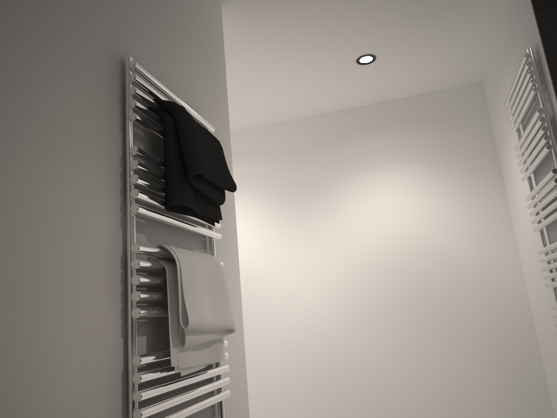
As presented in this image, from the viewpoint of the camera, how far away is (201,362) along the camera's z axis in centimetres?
120

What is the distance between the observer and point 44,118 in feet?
2.95

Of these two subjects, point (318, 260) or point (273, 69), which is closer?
point (273, 69)

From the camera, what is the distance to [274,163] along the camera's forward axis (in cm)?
322

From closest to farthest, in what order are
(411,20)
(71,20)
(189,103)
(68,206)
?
(68,206) → (71,20) → (189,103) → (411,20)

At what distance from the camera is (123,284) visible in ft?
3.46

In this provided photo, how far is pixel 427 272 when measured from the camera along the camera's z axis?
9.16 feet

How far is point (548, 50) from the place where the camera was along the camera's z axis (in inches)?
67.3

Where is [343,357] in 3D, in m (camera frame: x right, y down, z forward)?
(0.38, 0.96, 2.82)

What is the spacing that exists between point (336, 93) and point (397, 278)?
116cm

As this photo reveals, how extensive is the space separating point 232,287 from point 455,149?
184 cm

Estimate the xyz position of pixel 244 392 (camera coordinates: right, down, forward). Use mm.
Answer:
(-114, 666, 1614)

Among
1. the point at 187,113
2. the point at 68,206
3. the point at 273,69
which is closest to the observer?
the point at 68,206

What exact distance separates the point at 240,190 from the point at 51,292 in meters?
2.41

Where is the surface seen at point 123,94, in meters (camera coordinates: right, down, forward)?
(-0.38, -0.24, 1.18)

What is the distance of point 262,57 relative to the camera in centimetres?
245

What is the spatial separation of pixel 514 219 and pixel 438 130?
686mm

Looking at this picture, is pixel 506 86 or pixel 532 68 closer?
pixel 532 68

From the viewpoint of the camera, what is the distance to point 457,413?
2.59 m

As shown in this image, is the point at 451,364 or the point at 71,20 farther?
the point at 451,364

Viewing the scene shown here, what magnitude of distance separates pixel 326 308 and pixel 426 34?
1.64 m

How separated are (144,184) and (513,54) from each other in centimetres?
178

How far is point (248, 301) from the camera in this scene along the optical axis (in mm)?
3059
